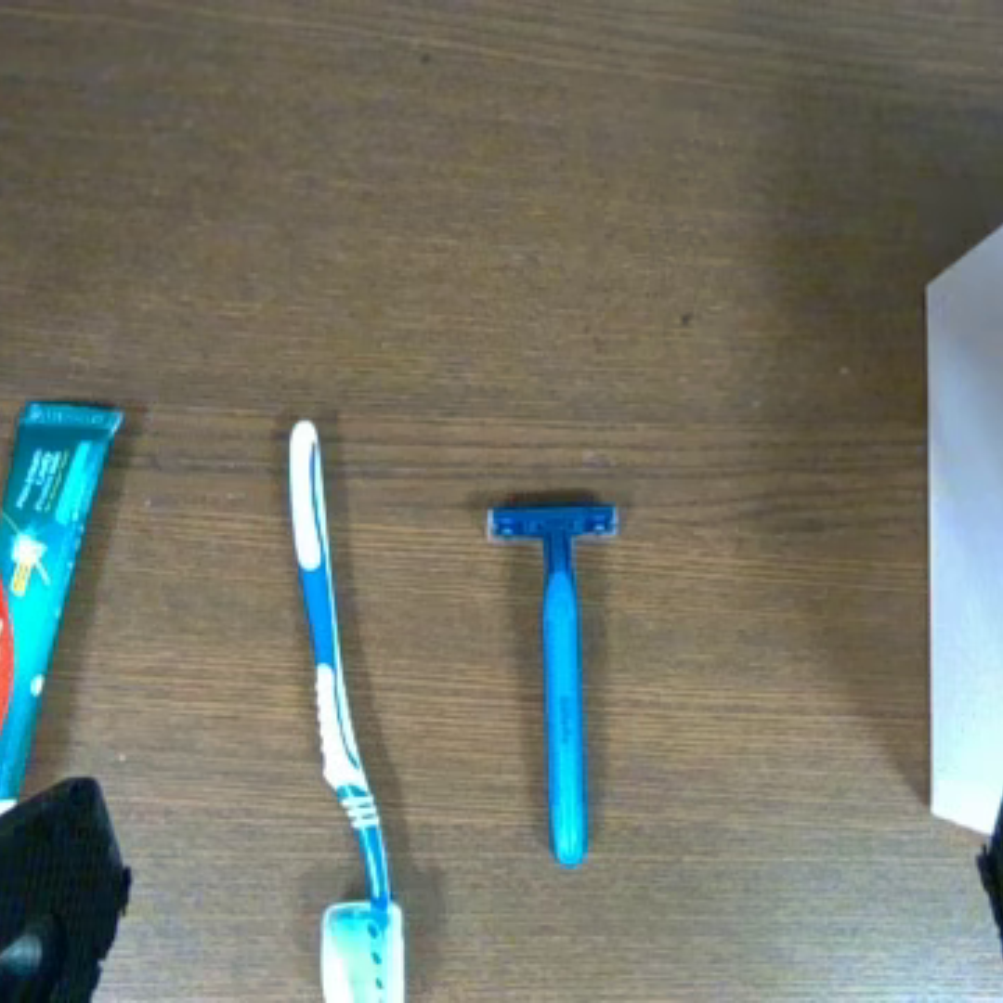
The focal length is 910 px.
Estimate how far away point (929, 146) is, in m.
0.346
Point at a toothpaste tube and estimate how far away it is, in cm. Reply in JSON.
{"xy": [62, 430], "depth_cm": 28.9}
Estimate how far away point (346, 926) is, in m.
0.272
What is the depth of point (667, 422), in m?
0.318
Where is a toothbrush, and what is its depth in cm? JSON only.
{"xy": [366, 923], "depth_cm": 27.2}
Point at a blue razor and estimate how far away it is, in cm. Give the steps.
Location: (550, 525)
Edges: (553, 508), (553, 851)
Size in pixels = 851 - 508 = 343 px
Physical size ~ 10.9 cm
Distance from the camera = focal length * physical size / size in pixels = 910 * 10.9 / 343 = 28.9 cm
